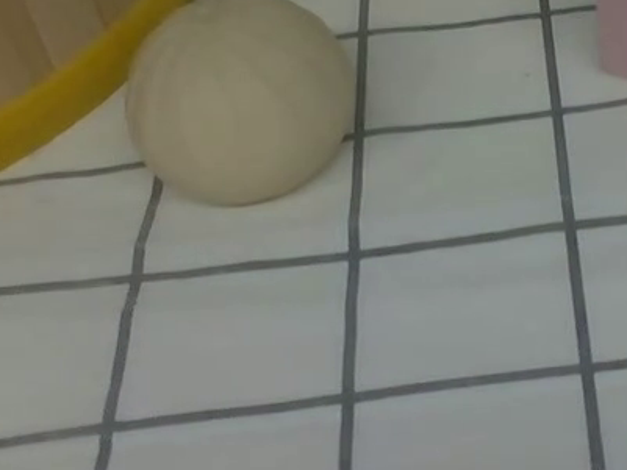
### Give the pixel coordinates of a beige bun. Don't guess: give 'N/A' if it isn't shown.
x=236, y=96

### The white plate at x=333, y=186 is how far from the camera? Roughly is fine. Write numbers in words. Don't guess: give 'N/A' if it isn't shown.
N/A

